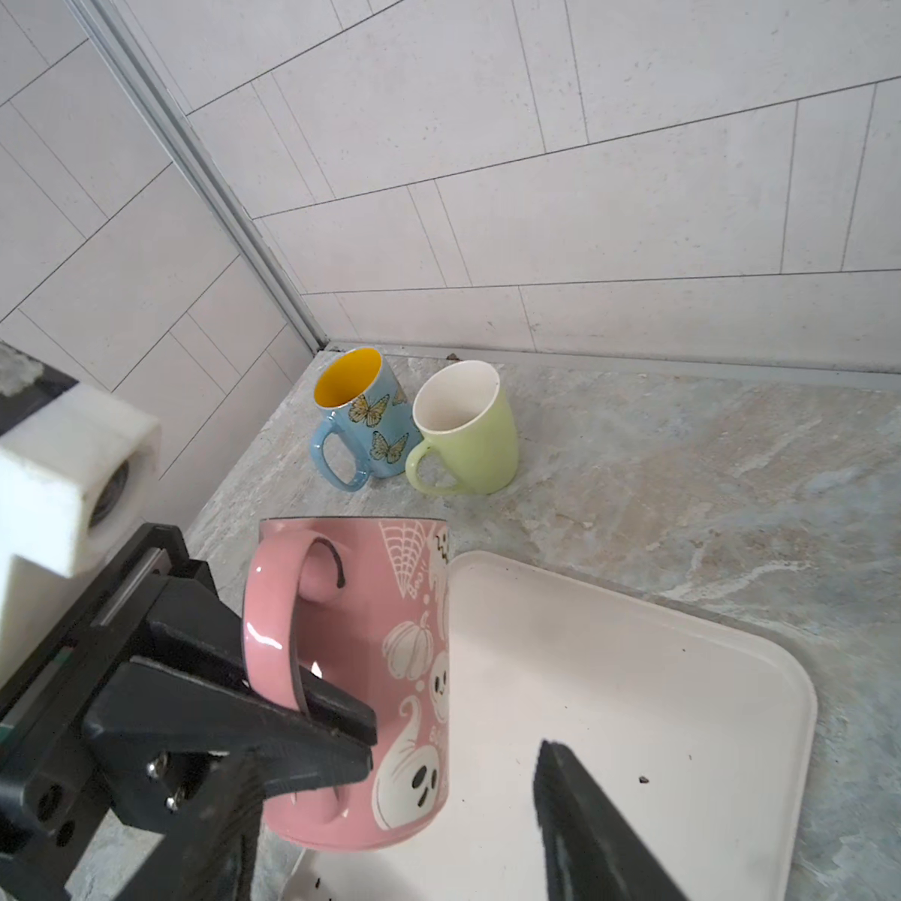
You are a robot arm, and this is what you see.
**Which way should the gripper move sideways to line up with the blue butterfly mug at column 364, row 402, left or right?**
Left

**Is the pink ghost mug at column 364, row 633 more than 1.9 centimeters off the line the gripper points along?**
Yep

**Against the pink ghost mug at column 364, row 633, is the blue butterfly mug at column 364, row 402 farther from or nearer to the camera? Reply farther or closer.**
Farther

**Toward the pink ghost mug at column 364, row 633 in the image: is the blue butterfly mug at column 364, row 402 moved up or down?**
Down

